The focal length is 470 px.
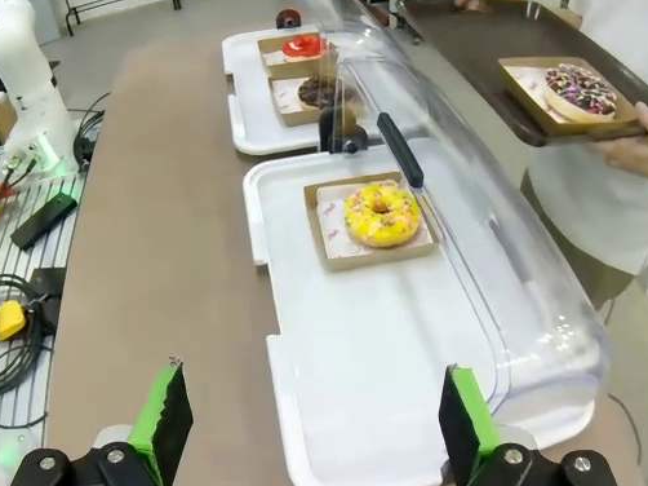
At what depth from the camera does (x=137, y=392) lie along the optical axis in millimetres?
446

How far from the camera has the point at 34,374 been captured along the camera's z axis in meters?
0.609

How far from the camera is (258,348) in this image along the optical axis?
1.584 feet

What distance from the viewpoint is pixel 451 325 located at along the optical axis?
487 mm

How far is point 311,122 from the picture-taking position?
73.4cm

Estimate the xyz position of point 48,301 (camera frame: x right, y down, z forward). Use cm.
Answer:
(-45.6, 9.7, 68.2)

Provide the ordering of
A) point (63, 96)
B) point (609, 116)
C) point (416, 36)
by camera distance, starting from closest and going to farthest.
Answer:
1. point (609, 116)
2. point (63, 96)
3. point (416, 36)

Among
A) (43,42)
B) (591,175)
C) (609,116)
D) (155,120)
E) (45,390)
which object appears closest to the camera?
(609,116)

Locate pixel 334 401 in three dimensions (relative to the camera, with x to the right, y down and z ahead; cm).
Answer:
(1.2, 15.2, 43.5)

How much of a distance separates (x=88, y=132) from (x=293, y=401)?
0.869m

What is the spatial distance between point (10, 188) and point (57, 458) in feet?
3.245

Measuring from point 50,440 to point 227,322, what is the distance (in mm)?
238

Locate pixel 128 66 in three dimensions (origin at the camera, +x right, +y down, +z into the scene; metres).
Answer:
(-0.443, -0.407, 0.959)

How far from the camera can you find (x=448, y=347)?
0.471 m

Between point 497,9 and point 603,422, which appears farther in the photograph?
point 497,9

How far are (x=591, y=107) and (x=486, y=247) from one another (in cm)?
27.3

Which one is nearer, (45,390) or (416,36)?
(45,390)

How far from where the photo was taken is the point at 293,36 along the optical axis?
919 millimetres

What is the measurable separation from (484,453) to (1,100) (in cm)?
287.5

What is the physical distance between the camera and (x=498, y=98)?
487 mm

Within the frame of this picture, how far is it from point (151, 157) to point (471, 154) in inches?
20.23

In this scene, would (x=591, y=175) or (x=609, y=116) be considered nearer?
(x=609, y=116)

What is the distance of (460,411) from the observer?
129mm
